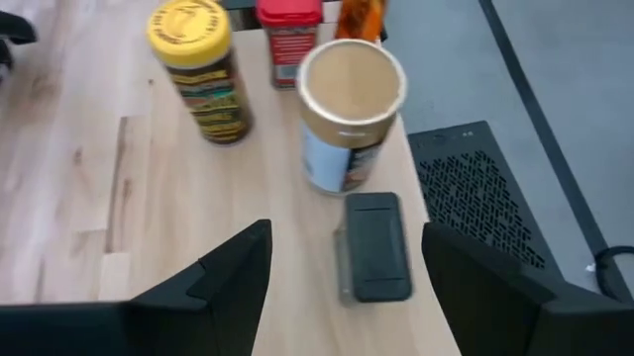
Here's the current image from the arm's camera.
The separation between the fingertips and the tan-lidded jar at (349, 108) measures 3.1 inches.
